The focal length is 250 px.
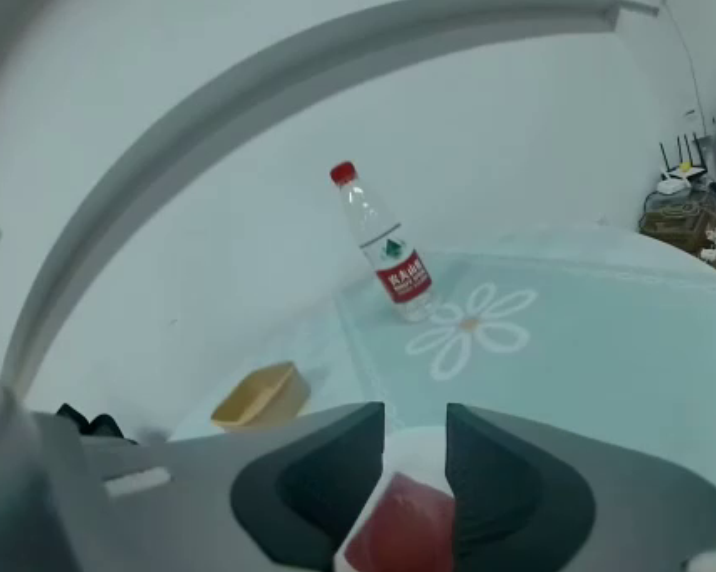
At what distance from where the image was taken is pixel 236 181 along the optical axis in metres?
0.876

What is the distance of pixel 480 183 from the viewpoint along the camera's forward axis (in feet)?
2.719

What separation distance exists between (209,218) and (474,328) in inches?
38.95

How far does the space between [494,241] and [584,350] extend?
0.327 metres

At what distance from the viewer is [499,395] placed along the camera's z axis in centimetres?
15.8

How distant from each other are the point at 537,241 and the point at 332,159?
2.451ft

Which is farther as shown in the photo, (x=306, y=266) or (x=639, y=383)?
(x=306, y=266)

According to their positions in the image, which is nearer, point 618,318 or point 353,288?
point 618,318

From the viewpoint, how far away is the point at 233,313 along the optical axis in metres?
0.960

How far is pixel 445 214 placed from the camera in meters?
0.859

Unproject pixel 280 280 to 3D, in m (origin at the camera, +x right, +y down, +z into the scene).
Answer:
(-0.282, -0.021, 0.927)

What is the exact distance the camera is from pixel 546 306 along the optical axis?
0.648ft

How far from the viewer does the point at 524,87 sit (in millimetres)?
734

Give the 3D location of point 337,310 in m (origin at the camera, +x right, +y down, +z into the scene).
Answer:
(-0.056, 0.064, 0.673)

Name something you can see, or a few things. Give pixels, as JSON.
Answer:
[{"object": "meat", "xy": [404, 547]}]

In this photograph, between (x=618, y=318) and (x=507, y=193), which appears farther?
(x=507, y=193)

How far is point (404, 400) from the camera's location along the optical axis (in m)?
0.223

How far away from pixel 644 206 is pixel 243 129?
193.5 cm
